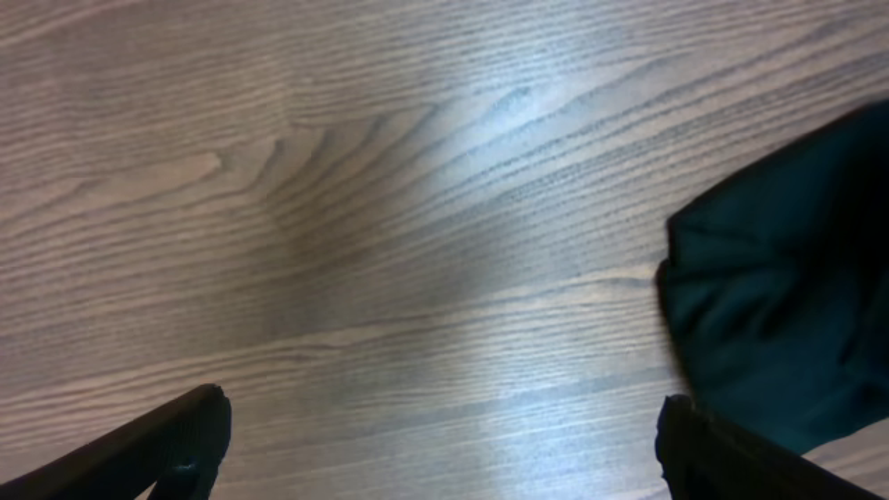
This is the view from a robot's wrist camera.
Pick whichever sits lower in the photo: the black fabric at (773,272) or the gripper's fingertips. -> the gripper's fingertips
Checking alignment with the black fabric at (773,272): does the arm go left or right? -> right
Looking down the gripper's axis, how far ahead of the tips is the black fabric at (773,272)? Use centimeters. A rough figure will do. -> 18
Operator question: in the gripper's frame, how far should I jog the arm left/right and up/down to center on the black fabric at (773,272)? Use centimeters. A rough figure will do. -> right 21, down 6
